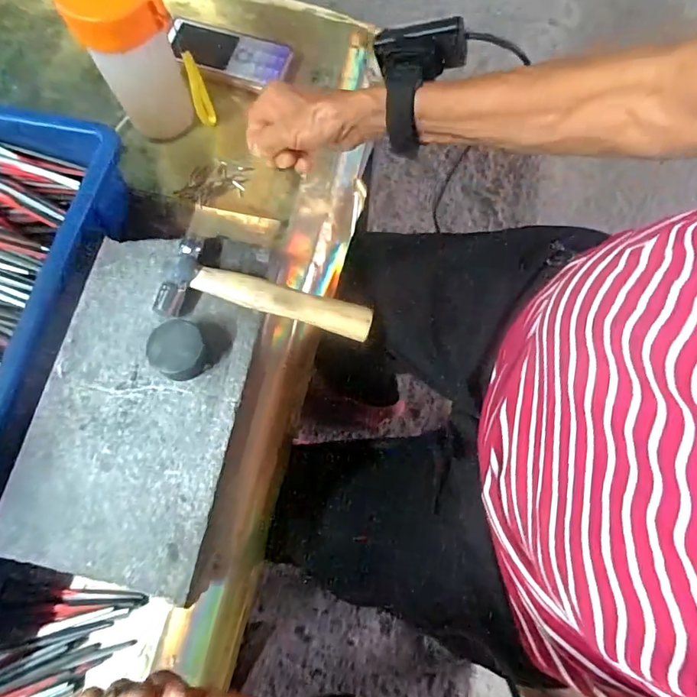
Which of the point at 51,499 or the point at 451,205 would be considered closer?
the point at 51,499

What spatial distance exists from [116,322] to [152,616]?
0.211m

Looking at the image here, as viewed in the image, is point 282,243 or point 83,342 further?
point 282,243

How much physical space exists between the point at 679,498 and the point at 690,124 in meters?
0.219

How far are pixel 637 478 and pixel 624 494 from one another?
0.012 metres

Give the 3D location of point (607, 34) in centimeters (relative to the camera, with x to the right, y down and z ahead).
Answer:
(68.9, -83.5, 127.8)

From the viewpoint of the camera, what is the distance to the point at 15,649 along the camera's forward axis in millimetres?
323

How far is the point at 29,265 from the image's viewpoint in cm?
36.4

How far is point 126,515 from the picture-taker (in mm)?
309

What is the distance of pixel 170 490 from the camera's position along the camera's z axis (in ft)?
1.033

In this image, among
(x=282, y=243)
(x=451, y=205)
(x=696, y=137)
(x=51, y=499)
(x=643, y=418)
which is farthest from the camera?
(x=451, y=205)

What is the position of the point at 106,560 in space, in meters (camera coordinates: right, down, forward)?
(-0.151, 0.132, 0.300)

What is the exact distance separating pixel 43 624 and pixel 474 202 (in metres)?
1.017

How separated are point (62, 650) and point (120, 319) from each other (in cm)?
22.9

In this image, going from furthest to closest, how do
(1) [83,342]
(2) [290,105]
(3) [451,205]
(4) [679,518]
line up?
(3) [451,205] > (2) [290,105] > (1) [83,342] > (4) [679,518]

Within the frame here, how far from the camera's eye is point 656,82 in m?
0.287

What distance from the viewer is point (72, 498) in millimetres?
311

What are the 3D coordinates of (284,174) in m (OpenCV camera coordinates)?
(-0.059, -0.161, 0.447)

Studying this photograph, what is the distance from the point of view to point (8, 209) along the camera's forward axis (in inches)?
14.80

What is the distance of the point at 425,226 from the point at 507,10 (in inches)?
29.65

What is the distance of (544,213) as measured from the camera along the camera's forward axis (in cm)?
105.7

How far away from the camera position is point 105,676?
1.065 ft

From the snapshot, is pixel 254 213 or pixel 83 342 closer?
pixel 83 342
